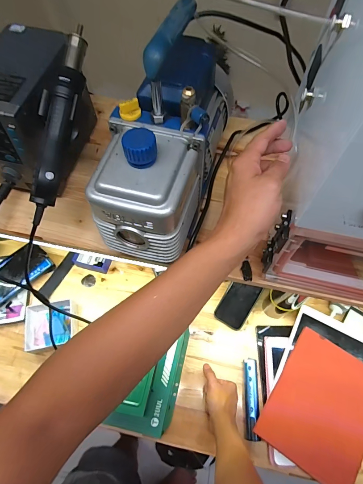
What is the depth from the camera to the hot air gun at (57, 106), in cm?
40.6
